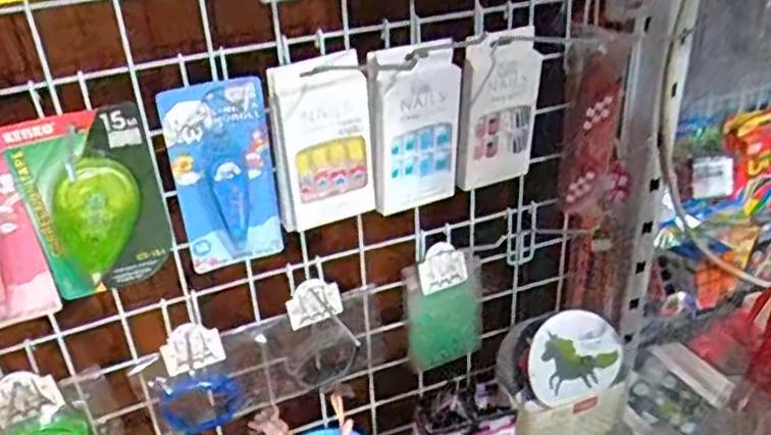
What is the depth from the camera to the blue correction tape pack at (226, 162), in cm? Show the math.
Edge pixels: (205, 83), (246, 260)
Actual span across the line of sight ≈ 14.0 cm
Span in the image = √((246 - 205)² + (260 - 83)²) = 182 px
Focal length ≈ 700 px
Depth = focal length · actual span / span in the image = 700 · 14.0 / 182 = 53.8 cm
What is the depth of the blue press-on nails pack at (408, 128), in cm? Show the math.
Edge pixels: (412, 44), (422, 205)
Actual span across the line of sight ≈ 12.9 cm
Span in the image = √((422 - 412)² + (205 - 44)²) = 161 px
Depth = focal length · actual span / span in the image = 700 · 12.9 / 161 = 56.1 cm
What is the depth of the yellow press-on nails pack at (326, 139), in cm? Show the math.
Edge pixels: (314, 58), (332, 223)
Actual span across the line of sight ≈ 12.8 cm
Span in the image = √((332 - 314)² + (223 - 58)²) = 166 px
Depth = focal length · actual span / span in the image = 700 · 12.8 / 166 = 54.0 cm
